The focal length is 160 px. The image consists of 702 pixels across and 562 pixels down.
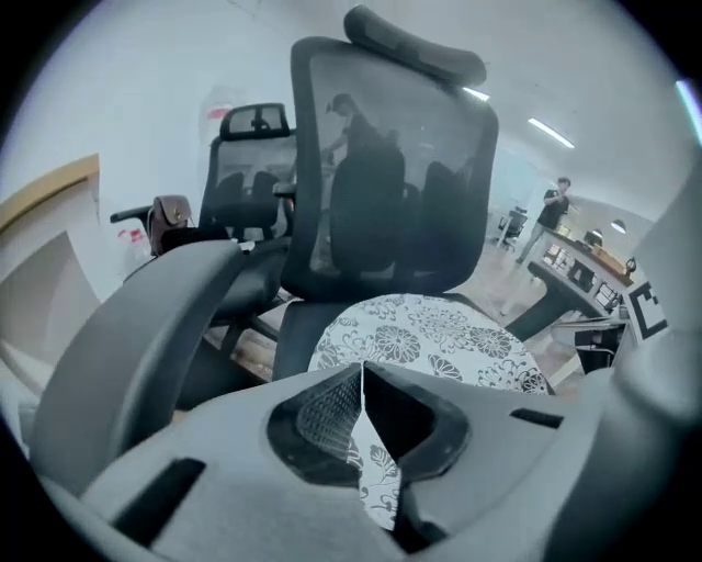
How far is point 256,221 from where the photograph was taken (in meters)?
0.657

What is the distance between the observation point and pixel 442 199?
0.292 meters

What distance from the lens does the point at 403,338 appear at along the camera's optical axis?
0.864 ft

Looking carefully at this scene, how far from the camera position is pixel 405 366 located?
0.224 m

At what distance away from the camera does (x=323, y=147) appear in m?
0.220

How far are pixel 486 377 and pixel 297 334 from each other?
317 mm

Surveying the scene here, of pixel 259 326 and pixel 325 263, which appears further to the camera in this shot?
pixel 259 326

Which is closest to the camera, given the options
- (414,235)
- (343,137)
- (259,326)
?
(343,137)

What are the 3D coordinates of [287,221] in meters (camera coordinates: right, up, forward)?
(-0.284, 0.261, 0.683)

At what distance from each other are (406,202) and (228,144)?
33.96 inches

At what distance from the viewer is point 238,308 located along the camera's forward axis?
287 mm

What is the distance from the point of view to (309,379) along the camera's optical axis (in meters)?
0.083

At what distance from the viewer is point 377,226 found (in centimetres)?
28.6

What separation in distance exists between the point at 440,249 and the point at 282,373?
1.218 feet

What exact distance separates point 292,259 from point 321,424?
25.2cm

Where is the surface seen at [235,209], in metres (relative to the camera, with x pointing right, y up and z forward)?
(-0.519, 0.316, 0.615)

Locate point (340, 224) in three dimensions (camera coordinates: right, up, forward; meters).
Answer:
(-0.020, 0.094, 0.269)

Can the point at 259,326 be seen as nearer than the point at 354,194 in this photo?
No

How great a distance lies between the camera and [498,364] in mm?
216

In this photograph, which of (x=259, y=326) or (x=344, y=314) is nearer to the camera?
(x=344, y=314)

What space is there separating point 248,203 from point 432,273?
764 mm

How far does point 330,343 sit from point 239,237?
2.365 ft

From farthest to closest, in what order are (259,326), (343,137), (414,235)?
(259,326), (414,235), (343,137)
